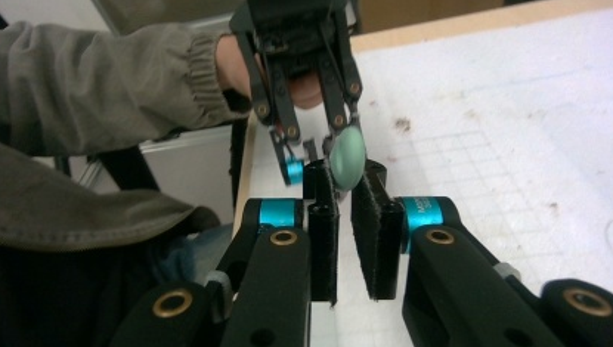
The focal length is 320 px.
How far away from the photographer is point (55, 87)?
321mm

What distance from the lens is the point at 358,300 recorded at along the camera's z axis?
0.232 meters

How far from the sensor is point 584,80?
347mm

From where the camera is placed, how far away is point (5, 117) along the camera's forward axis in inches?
12.54

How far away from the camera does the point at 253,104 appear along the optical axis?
20.0cm

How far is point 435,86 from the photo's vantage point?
15.28 inches

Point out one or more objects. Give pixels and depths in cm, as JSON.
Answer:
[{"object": "oval green bowl", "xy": [347, 161], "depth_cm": 9.4}]

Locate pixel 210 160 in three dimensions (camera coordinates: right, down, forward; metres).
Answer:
(-0.414, -0.057, 1.391)

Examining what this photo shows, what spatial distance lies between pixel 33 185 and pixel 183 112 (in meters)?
0.154

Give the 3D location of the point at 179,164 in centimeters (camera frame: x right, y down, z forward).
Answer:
(-55.8, -3.9, 141.5)

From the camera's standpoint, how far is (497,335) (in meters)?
0.045

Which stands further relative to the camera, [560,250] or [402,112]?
[402,112]

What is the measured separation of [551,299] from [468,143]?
291 mm

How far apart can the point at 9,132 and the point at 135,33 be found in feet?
0.540

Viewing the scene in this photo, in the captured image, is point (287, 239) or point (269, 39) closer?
point (287, 239)

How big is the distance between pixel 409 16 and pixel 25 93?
1.784 metres

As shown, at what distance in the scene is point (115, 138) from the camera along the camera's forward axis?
1.147 ft

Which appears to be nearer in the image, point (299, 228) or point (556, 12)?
point (299, 228)
